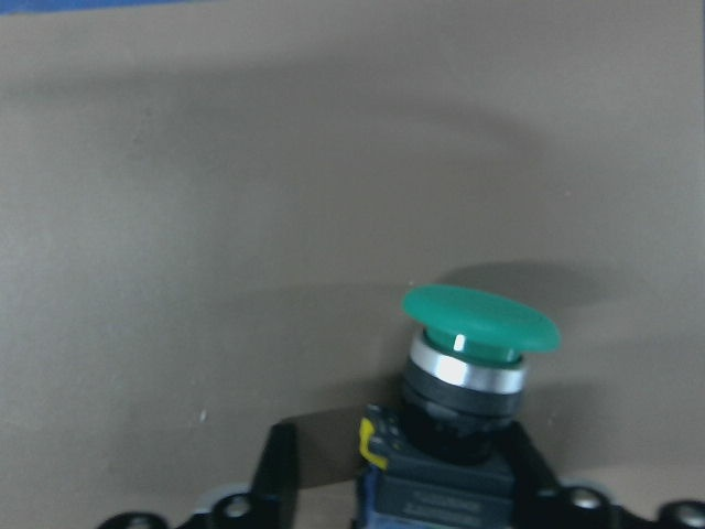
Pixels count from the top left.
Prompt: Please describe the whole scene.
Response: A push button with a mushroom-shaped top sits near the black gripper parts at the bottom of the view. Behind it is a plain, dull surface with soft shadows and a few small specks. A strip of a different colour shows at the top left edge.

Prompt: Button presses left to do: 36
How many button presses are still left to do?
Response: There are 36 button presses left to do.

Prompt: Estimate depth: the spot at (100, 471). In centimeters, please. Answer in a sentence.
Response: The distance from the camera to the spot at (100, 471) is 14.8 centimetres.

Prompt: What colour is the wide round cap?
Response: Green.

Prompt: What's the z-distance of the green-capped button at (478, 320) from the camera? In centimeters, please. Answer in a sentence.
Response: The green-capped button at (478, 320) is at a depth of 12.1 centimetres.

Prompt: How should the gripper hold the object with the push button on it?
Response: Firmly by its body, not the cap.

